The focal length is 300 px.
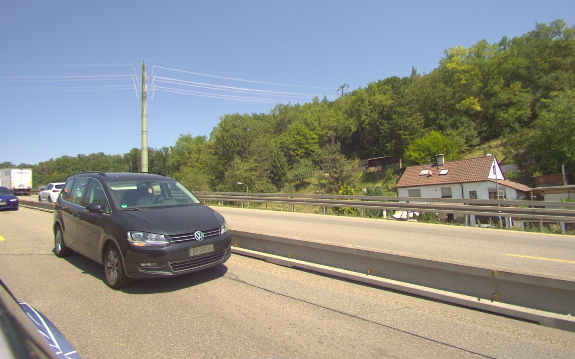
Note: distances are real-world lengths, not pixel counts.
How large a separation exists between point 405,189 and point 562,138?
18.2 m

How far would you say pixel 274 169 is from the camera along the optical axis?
7253 centimetres

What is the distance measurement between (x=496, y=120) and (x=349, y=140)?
3237 centimetres

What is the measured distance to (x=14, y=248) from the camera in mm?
7233

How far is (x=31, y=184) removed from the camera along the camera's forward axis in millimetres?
44260

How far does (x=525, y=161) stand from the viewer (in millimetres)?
40553

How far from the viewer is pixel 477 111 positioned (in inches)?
2332

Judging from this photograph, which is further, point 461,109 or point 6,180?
point 461,109

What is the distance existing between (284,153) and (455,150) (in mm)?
38605

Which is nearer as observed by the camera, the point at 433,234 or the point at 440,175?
the point at 433,234

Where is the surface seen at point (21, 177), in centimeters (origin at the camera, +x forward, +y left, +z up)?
(4350, 3808, 18)

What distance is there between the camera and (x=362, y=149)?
7919cm

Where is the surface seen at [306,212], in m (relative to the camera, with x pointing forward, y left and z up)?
(15.50, -1.21, -1.71)

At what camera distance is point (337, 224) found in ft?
34.4

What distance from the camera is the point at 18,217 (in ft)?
48.4

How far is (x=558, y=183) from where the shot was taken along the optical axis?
3368 centimetres

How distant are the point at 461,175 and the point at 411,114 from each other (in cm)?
2430

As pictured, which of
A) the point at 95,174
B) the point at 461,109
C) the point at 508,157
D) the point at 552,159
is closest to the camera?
the point at 95,174

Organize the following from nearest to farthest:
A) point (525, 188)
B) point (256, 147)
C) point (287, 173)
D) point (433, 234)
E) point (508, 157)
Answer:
point (433, 234), point (525, 188), point (508, 157), point (256, 147), point (287, 173)

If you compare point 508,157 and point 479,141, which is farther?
point 479,141

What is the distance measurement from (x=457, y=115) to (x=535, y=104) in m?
13.6

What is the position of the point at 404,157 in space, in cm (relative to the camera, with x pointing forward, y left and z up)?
(5763, -2333, 402)

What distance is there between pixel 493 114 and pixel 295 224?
2526 inches
